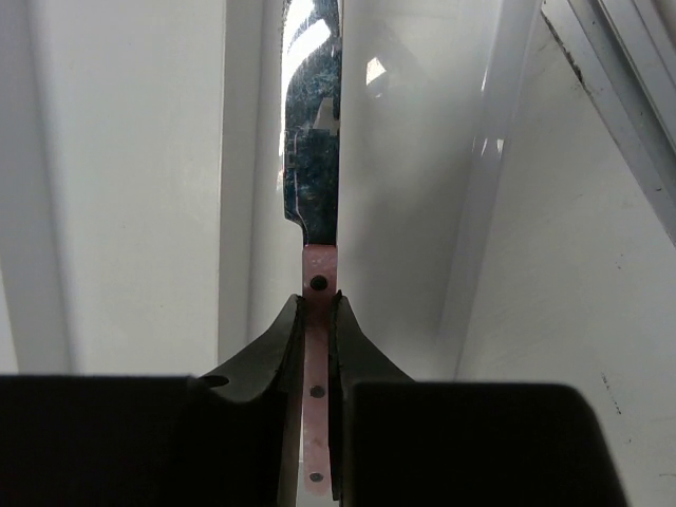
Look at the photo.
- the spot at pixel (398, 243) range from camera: 18 centimeters
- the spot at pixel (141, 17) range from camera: 17 centimeters
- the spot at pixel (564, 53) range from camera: 15 centimeters
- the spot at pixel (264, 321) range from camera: 20 centimeters
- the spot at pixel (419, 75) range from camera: 16 centimeters
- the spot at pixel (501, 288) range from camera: 19 centimeters
